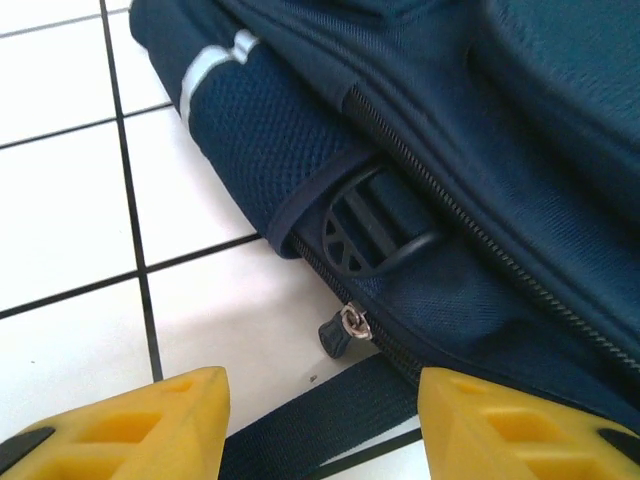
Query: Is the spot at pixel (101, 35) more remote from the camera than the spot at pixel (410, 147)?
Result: yep
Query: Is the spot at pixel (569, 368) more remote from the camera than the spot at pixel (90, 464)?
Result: yep
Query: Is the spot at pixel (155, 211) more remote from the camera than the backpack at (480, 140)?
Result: yep
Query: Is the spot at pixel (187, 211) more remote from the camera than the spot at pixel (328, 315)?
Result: yep
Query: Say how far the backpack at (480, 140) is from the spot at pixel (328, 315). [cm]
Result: about 9.3 cm
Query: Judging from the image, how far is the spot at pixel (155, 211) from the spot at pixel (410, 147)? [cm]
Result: about 13.4 cm
